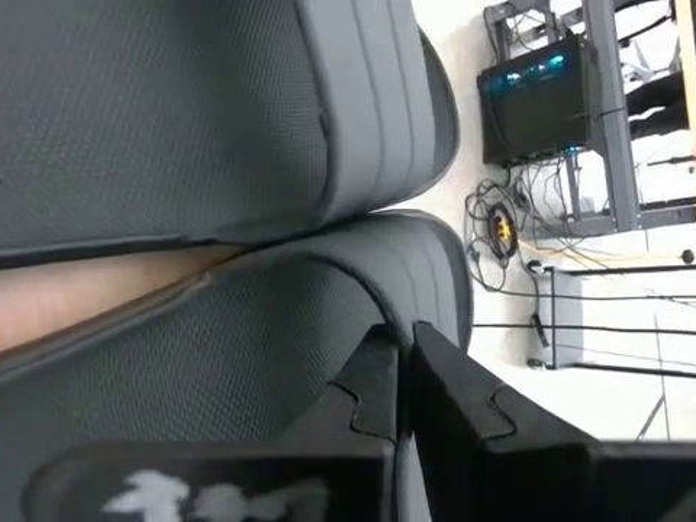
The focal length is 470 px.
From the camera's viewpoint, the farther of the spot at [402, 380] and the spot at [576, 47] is the spot at [576, 47].
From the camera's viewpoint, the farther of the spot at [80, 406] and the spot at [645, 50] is the spot at [645, 50].
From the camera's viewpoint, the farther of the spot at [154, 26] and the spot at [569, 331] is the spot at [569, 331].
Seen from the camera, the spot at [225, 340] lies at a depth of 13.2 cm.
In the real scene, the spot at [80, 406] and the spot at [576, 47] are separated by 235.1 cm, point to point.
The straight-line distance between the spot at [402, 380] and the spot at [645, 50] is 286.0 cm.
